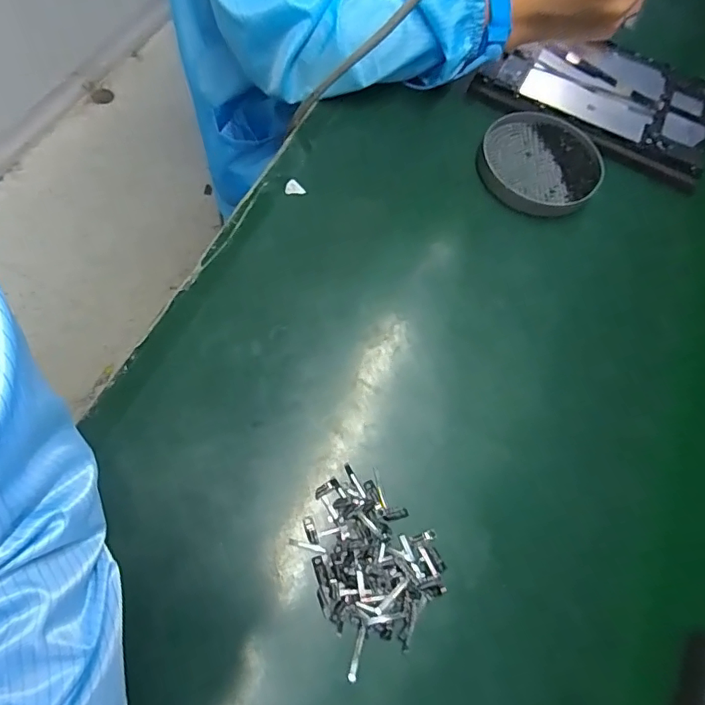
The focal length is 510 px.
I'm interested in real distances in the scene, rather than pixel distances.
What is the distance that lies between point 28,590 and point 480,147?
1.666 ft

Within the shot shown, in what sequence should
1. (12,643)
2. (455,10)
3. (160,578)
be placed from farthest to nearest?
(455,10)
(160,578)
(12,643)

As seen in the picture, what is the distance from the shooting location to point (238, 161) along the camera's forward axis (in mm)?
663

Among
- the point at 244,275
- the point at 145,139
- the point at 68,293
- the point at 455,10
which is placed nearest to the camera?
the point at 244,275

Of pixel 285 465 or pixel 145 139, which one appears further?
pixel 145 139

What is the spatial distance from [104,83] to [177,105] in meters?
0.25

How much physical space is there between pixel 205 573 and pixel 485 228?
1.227 ft

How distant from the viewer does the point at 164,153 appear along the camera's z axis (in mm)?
1433

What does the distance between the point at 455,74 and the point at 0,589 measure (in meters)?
0.56

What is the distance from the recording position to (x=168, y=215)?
133.9 centimetres

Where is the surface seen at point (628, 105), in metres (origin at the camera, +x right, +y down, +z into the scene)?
(0.290, -0.262, 0.556)

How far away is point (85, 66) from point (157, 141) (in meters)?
0.37

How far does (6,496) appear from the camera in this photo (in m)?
0.21

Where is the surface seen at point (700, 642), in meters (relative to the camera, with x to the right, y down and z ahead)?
(0.223, 0.187, 0.353)

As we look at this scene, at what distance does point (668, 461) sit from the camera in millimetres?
427

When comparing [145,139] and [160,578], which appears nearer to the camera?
[160,578]

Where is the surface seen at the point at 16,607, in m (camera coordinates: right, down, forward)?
(-0.162, 0.123, 0.236)

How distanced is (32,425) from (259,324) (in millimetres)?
197

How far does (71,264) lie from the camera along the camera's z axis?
1224mm

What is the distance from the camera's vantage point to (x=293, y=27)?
46.0 centimetres

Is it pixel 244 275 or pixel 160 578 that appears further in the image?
pixel 244 275

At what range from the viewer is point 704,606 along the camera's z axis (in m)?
0.36

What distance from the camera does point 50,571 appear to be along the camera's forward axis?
0.25 m
